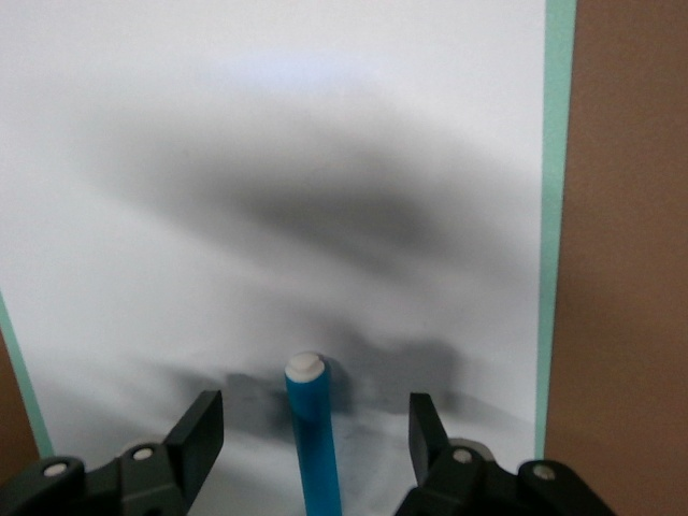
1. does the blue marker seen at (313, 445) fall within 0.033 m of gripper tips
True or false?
True
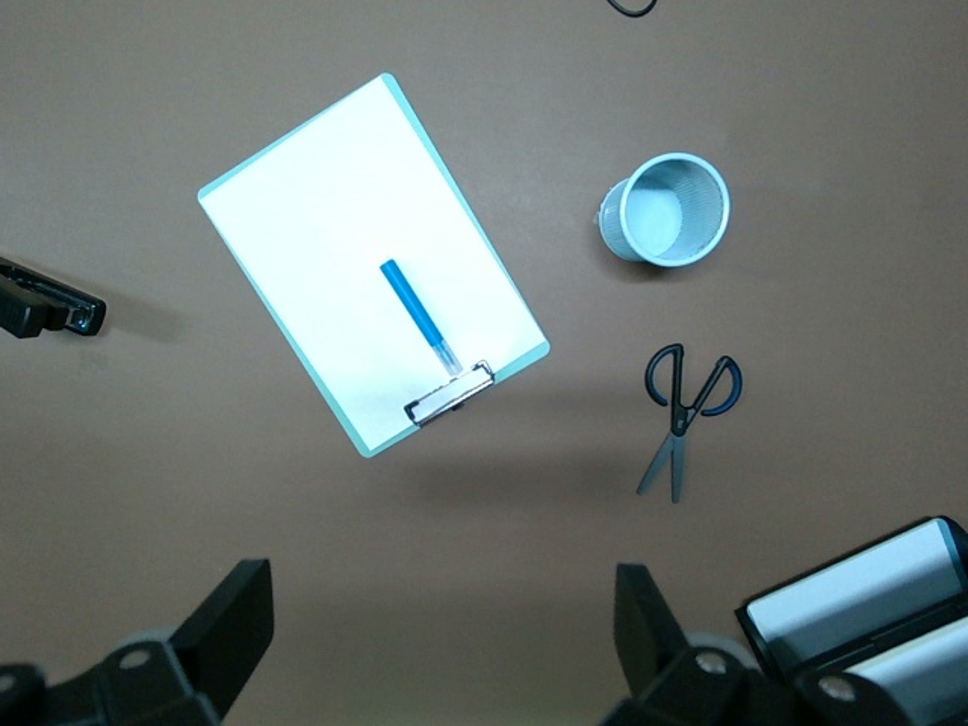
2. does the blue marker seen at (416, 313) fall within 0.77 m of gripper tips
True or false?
True
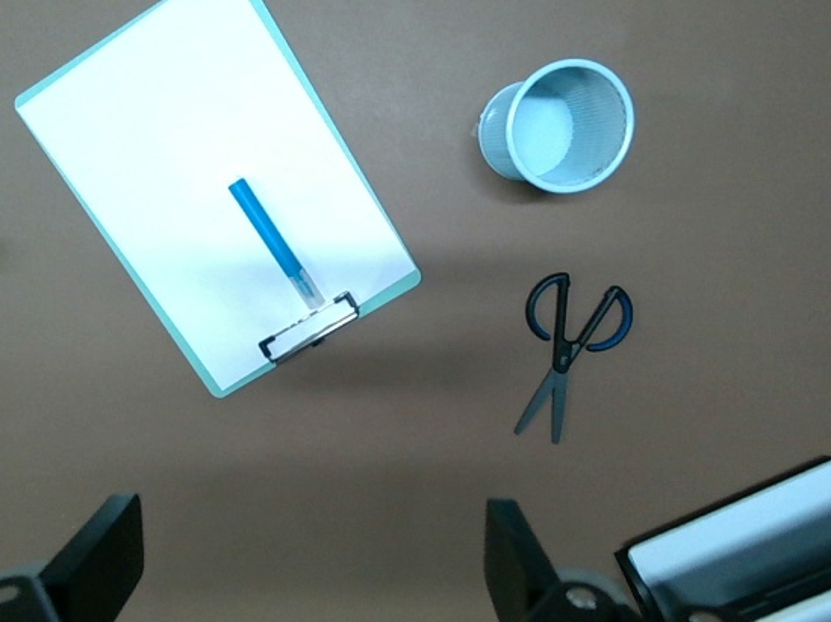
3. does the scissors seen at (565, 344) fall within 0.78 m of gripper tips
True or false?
True
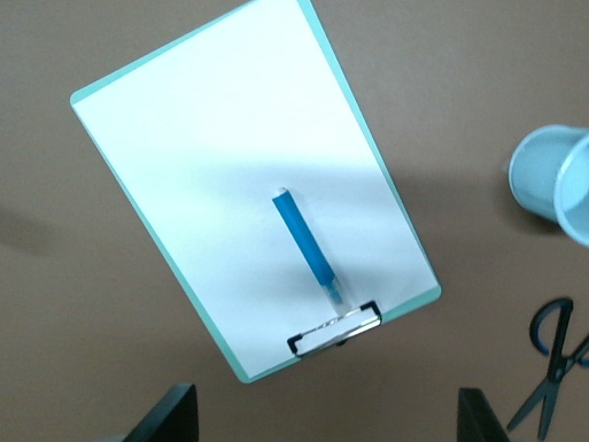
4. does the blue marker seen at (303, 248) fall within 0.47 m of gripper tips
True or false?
True
